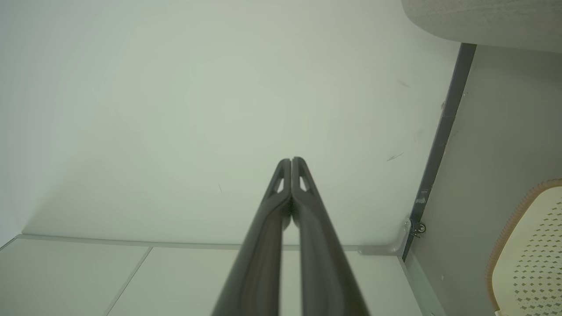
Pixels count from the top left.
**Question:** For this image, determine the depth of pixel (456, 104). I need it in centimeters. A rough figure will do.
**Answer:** 66

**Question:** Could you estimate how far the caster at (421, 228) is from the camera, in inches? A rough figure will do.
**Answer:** 34

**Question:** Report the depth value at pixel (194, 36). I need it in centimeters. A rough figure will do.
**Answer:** 61

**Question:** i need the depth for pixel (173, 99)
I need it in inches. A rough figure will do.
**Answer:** 27

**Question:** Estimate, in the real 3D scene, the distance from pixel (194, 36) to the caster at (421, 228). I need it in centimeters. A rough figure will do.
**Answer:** 103

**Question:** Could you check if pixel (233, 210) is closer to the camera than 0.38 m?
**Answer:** No.

